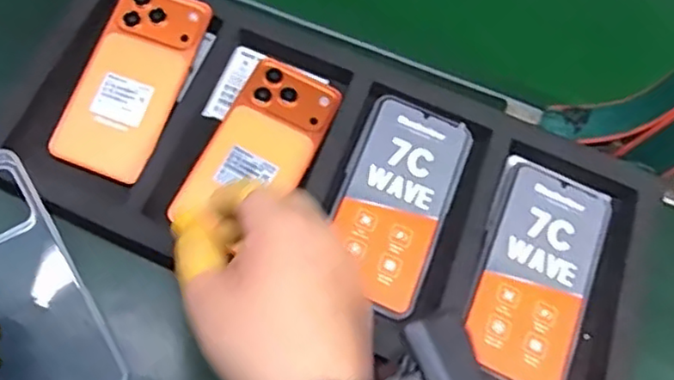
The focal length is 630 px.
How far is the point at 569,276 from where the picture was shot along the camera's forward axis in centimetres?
50.4

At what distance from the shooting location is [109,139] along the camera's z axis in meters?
0.46

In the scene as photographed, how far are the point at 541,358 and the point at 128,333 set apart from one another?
28.7 centimetres

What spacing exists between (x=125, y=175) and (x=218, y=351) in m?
0.19

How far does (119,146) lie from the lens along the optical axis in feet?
1.50

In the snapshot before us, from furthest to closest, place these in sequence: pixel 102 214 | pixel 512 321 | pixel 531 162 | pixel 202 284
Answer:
pixel 531 162 > pixel 512 321 > pixel 102 214 > pixel 202 284

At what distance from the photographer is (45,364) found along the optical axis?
1.369ft

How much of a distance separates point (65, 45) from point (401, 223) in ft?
0.97

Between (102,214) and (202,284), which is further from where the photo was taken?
(102,214)

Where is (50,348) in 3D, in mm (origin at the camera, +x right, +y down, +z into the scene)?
(-202, 113, 424)

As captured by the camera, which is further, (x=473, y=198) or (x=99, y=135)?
(x=473, y=198)

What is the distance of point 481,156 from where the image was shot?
0.52 meters

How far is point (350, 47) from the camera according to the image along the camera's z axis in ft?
1.76

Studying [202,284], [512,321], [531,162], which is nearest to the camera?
[202,284]

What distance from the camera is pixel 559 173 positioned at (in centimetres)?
53.8

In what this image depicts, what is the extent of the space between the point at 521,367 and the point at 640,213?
157 millimetres

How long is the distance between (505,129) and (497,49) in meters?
0.33

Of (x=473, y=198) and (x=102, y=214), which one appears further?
(x=473, y=198)

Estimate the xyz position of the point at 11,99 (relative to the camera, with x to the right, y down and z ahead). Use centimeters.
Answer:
(-25.0, -7.0, 44.9)

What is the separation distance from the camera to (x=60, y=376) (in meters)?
0.42

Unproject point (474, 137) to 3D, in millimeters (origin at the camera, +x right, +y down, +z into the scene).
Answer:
(105, -42, 529)

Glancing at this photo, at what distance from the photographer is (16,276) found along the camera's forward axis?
0.44 meters

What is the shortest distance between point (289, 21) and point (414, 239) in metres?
0.21
